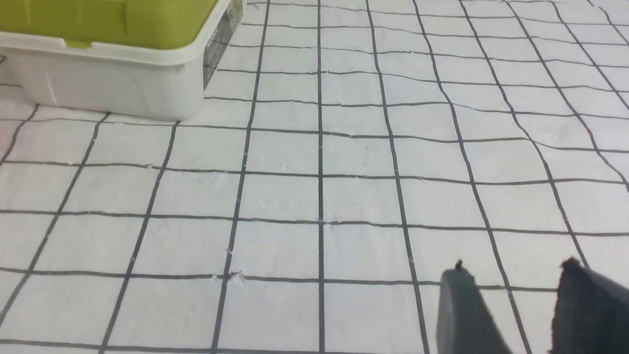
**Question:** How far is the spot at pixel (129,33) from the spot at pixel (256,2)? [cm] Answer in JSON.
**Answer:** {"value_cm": 24.2}

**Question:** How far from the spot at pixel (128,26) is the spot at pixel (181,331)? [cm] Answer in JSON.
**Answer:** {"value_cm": 18.0}

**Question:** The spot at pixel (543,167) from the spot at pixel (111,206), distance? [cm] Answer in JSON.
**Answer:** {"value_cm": 27.4}

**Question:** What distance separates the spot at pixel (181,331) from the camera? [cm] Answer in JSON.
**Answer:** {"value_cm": 23.8}

